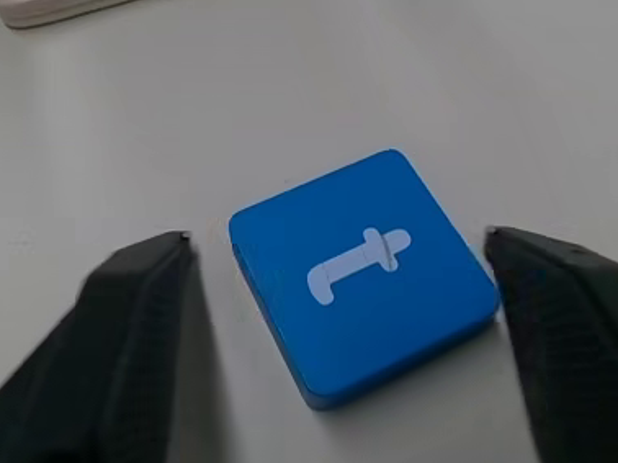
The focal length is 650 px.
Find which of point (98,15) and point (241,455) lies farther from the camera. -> point (98,15)
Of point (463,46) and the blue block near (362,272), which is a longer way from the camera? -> point (463,46)
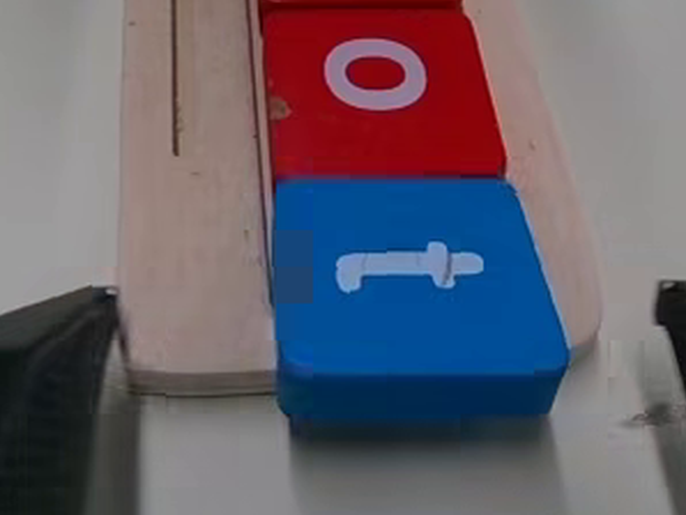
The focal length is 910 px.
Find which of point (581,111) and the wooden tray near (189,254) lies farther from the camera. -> point (581,111)
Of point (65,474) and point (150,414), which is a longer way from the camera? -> point (150,414)
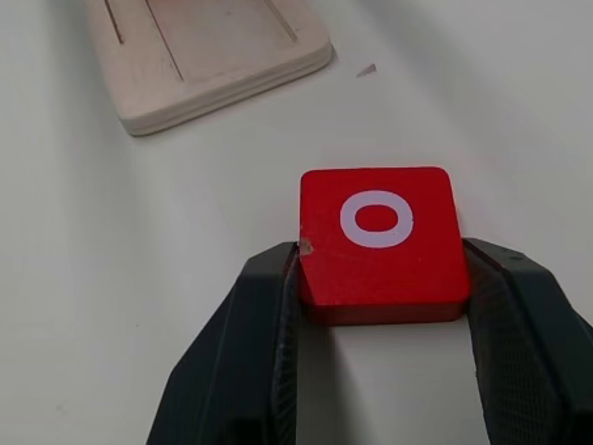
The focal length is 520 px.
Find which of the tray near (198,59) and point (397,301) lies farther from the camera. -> tray near (198,59)
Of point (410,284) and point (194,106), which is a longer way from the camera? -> point (194,106)
